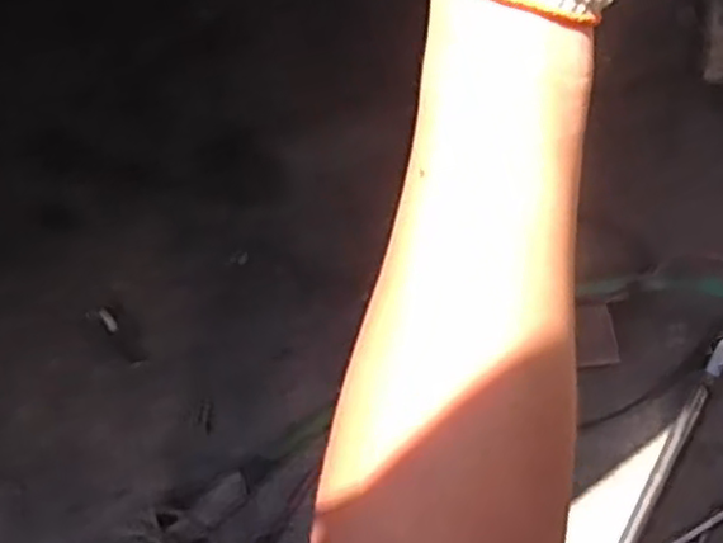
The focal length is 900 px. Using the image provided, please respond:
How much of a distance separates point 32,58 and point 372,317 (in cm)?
77.9

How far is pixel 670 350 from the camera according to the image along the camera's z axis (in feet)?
2.68

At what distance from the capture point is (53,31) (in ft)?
3.27

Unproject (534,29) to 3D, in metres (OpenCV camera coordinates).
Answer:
(0.064, -0.088, 0.319)

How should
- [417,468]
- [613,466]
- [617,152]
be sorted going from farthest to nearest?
[617,152]
[613,466]
[417,468]

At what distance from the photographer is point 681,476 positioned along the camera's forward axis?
779 millimetres

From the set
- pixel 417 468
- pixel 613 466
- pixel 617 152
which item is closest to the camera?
pixel 417 468

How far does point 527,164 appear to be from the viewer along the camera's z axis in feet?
1.05

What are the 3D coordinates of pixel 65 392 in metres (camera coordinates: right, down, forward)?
(-0.271, 0.108, 0.877)

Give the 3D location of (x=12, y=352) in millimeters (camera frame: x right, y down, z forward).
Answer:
(-321, 70, 875)

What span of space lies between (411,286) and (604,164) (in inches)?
23.55

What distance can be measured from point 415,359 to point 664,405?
1.798 feet

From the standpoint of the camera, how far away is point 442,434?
32.0 cm

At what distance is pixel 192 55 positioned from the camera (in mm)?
1025

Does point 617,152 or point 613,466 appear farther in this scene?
point 617,152

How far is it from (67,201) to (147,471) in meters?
0.27

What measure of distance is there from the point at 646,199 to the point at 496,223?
0.60 metres

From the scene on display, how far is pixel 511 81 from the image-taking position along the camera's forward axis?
324 mm

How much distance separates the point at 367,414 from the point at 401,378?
1.9 cm

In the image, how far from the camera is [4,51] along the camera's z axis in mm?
983

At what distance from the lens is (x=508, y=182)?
1.061 ft
